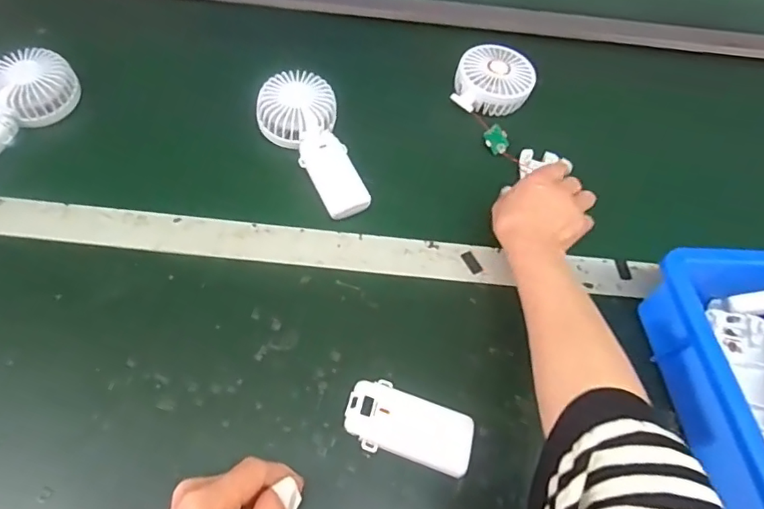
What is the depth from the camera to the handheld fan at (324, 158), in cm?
54.0
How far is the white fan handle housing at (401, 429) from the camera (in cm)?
38.9
